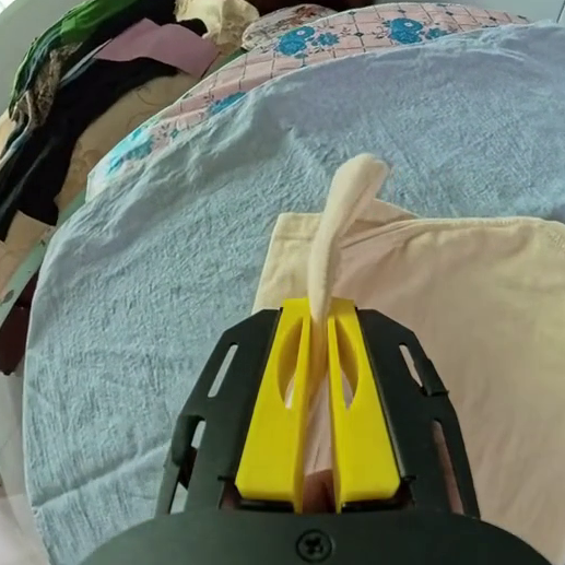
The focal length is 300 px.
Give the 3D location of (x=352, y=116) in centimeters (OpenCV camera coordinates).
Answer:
(6.2, -16.1, 26.6)

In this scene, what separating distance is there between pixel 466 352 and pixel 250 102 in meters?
0.30

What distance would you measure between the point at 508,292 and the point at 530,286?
0.065ft

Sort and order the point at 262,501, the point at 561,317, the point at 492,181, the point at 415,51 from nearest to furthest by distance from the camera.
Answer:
1. the point at 262,501
2. the point at 561,317
3. the point at 492,181
4. the point at 415,51

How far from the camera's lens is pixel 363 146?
25.3 cm

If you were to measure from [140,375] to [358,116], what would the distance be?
0.30 meters

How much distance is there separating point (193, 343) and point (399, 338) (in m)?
0.18

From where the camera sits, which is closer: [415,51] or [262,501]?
[262,501]

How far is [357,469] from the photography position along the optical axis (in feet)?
0.19

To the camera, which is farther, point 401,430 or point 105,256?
point 105,256

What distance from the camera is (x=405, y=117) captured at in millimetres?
254

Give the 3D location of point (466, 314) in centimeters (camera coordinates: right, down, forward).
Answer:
(11.9, 1.9, 17.4)

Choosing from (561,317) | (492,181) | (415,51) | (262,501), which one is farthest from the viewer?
(415,51)

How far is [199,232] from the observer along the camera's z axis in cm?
26.1

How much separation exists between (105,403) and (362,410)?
9.95 inches

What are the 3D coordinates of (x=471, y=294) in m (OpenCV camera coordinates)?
(0.124, 0.006, 0.176)

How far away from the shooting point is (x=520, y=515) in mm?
124

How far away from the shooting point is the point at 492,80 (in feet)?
0.83

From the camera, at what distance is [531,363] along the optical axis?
0.507ft

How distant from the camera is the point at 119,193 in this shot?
299mm

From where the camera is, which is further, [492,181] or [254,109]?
[254,109]

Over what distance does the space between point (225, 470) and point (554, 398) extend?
22.0 cm

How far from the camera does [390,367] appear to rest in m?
0.08
